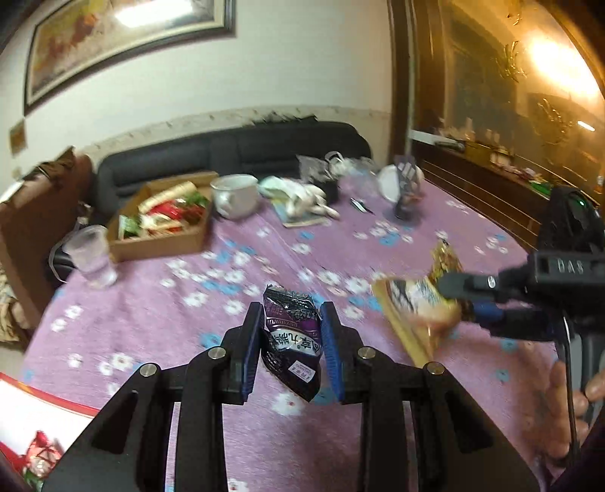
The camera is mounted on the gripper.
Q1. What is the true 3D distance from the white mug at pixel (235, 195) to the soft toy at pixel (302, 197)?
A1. approx 11.8 cm

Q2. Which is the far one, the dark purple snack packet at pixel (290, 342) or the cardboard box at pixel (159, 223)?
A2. Looks like the cardboard box.

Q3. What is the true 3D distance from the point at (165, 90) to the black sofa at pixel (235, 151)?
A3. Best guess: 70.9 cm.

